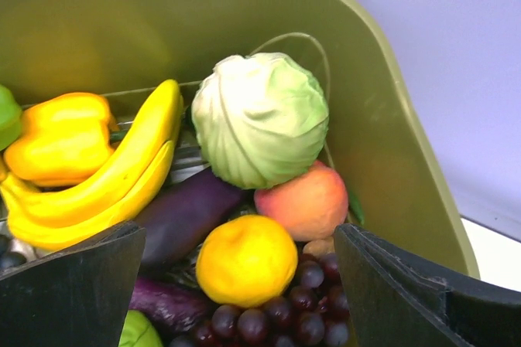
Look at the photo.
width across the round yellow toy fruit at <246, 259> (cm): 7.5
distance camera to the round yellow toy fruit at <246, 259> (cm): 22.8
